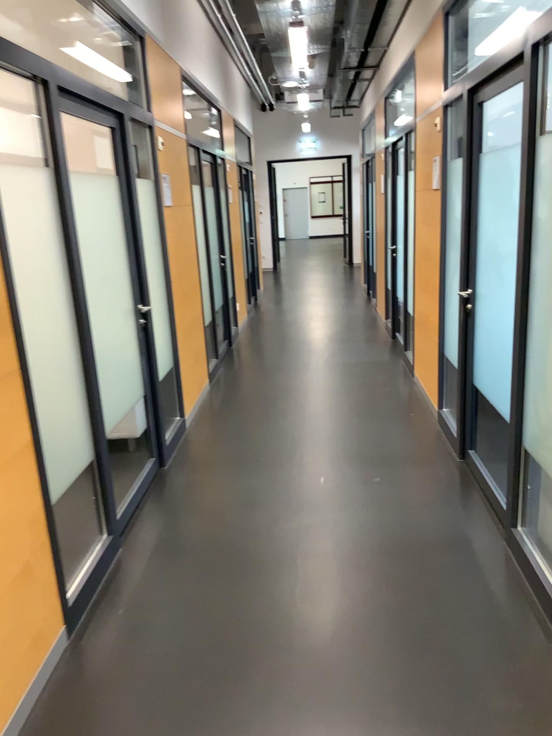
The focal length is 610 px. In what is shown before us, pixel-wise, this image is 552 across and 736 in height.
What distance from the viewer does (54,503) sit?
2.27 m

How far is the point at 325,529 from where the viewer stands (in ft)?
9.79

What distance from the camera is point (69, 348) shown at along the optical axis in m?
2.50

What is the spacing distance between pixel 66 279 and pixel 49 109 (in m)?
0.66

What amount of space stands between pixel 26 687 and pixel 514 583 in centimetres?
185

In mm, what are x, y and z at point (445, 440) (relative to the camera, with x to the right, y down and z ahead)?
(1070, 501, 3842)

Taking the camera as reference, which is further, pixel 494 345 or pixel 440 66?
pixel 440 66

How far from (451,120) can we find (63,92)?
194 cm

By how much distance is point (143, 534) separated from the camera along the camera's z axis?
3025mm

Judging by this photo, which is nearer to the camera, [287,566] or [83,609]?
[83,609]

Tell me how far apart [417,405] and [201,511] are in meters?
2.01

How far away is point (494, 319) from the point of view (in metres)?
2.96

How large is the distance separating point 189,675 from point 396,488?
1.60 m

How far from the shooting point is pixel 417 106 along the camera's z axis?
432 centimetres

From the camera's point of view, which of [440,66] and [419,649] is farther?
[440,66]

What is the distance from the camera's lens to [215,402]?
4871mm

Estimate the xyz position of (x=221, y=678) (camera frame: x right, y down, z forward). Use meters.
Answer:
(-0.18, 1.09, 2.09)

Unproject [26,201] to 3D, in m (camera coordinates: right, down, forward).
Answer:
(-0.84, -0.54, 2.08)

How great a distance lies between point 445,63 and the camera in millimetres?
4020

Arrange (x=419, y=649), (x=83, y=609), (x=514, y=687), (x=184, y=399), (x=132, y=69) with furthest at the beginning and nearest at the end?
(x=184, y=399) → (x=132, y=69) → (x=83, y=609) → (x=419, y=649) → (x=514, y=687)

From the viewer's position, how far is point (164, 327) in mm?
4051

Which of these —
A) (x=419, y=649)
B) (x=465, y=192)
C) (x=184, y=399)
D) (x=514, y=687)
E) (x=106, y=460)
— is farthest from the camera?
(x=184, y=399)

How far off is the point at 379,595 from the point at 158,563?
996mm
